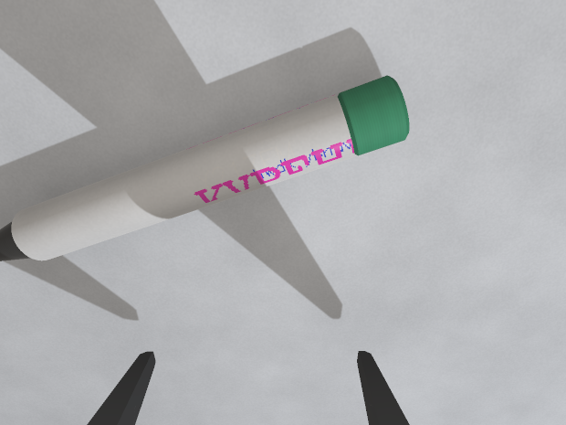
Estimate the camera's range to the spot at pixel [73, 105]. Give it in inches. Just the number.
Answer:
3.8
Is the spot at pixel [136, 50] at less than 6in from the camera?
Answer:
yes
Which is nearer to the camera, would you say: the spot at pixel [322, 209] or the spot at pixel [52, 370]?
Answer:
spot at pixel [322, 209]
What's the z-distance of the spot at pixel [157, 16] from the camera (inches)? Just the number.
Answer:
3.4
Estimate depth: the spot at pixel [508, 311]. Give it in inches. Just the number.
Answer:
5.2
